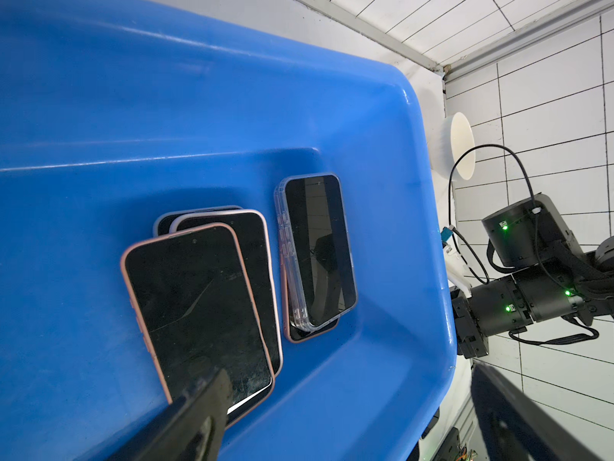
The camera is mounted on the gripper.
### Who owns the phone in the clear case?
I can't tell who owns it from a photo.

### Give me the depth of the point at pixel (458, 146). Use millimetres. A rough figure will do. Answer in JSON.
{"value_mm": 470}

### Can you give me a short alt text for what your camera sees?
Several smartphones lie stacked in two piles inside a blue plastic bin, with a black robot arm off to the right.

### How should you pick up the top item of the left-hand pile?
I should grip it gently by its side edges and lift it slowly, without pressing on the screen or dragging the phones beneath it.

